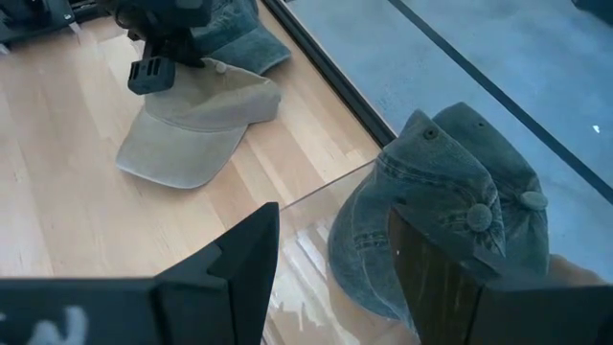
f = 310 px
Say whether the cap at (461, 121) is less than 100 mm from the pincer tips. Answer yes or no.
Answer: no
How far must the arm move sideways so the gripper is aligned with the button at (480, 214) (mm)? Answer in a sentence.
Answer: The lateral move that lines the hand up with the button at (480, 214) is 93 mm to the right.
Right or left: which way to slide the gripper toward the hat at (194, 118)? Answer in a sentence.
Answer: With respect to the fingers, the hat at (194, 118) is located on the left.
In the approach direction, what's the distance between the fingertips and the button at (480, 214) (mm)? Answer in a sentence.
Answer: The gripper's remaining advance to be level with the button at (480, 214) is 69 mm.
remaining fingertip advance to the hat at (194, 118) (mm)? Answer in a sentence.
Answer: The approach-axis offset between the TCP and the hat at (194, 118) is 299 mm.
